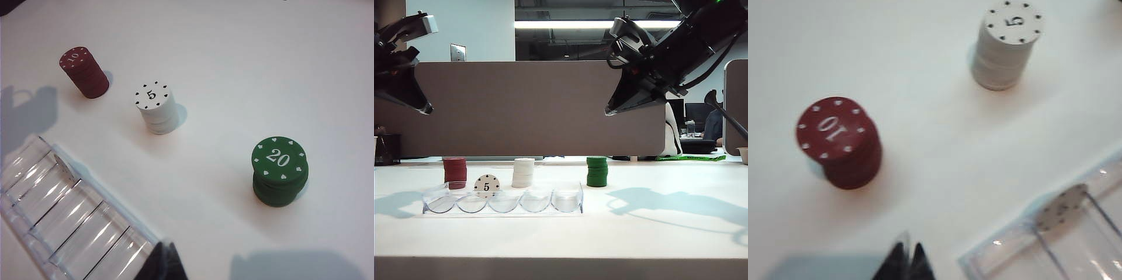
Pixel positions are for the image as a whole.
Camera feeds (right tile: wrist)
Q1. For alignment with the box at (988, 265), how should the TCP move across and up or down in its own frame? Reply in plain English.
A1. The gripper is lined up with the box at (988, 265) once it moves 1.3 inches to the right and 4.4 inches down.

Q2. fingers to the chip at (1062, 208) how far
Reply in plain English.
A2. From the end effector fingertips to the chip at (1062, 208) it is 5.9 inches.

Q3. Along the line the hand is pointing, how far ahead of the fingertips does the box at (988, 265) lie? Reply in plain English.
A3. Along where the gripper points, the separation between its tips and the box at (988, 265) is 3.4 inches.

